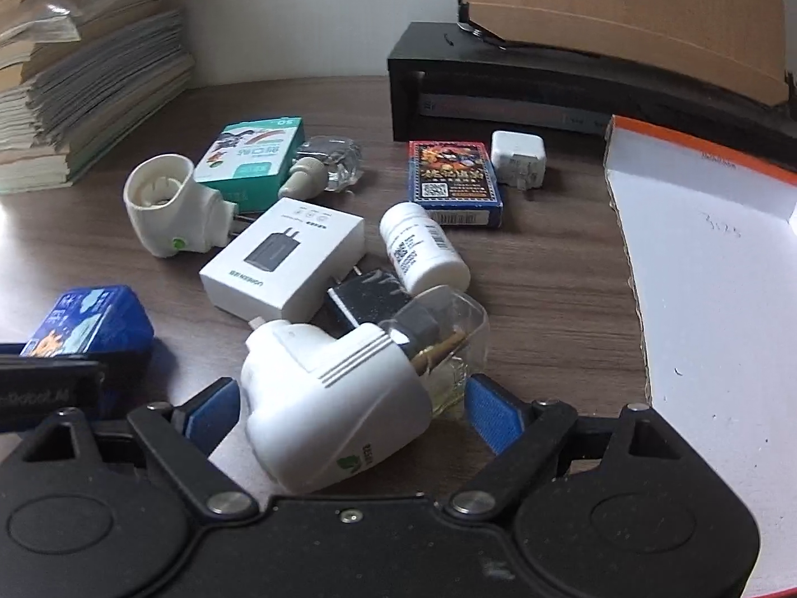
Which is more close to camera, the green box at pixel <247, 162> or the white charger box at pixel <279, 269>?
The white charger box.
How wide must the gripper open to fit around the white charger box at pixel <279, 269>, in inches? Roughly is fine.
3 inches.
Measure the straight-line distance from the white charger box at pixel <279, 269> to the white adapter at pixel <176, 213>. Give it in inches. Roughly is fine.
3 inches.
